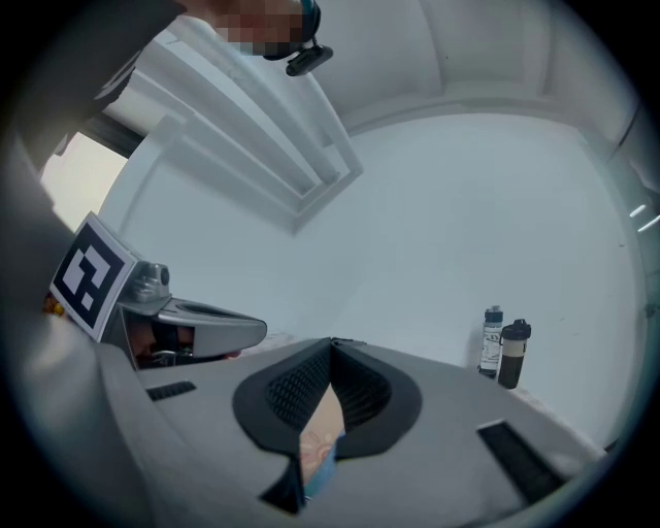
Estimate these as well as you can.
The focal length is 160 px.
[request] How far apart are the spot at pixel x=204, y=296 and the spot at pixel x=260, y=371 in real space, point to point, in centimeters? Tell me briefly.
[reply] Roughly 79.7 centimetres in a straight line.
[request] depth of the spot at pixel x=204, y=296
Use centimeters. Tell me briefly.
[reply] It's 60.5 centimetres away.
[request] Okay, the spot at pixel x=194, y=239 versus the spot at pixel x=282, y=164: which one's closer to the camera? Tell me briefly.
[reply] The spot at pixel x=194, y=239 is in front.
